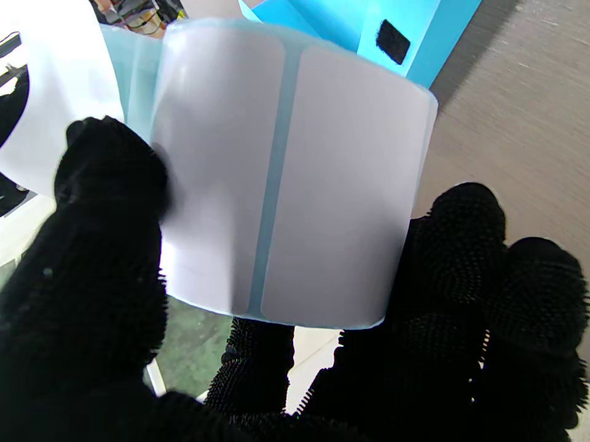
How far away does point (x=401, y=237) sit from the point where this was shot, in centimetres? 9.6 centimetres
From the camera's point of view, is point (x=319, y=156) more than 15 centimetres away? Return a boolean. false
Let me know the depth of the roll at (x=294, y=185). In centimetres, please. 8.2 centimetres
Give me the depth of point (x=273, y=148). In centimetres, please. 8.0 centimetres
